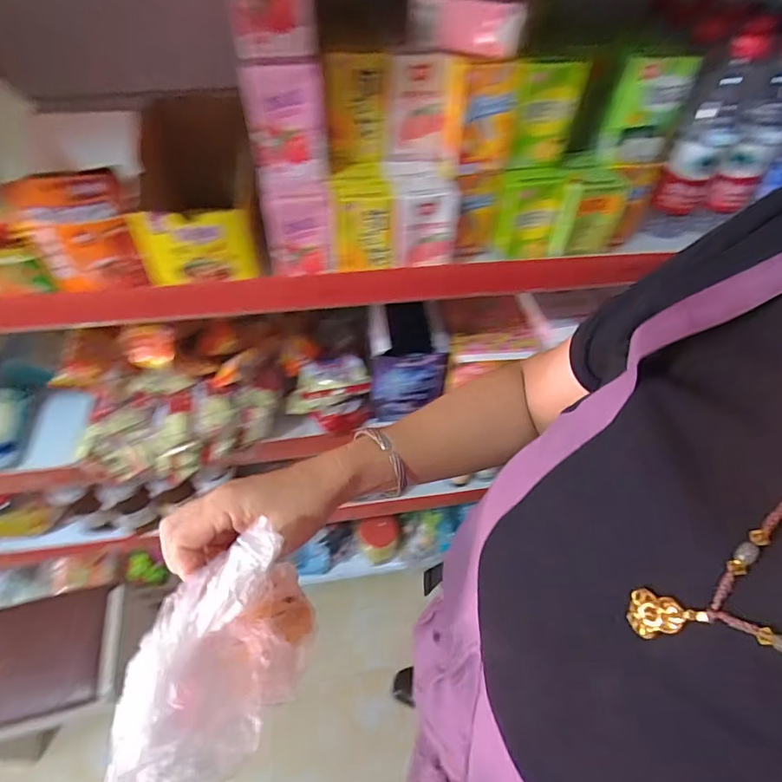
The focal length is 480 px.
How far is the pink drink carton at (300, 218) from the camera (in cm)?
53.5
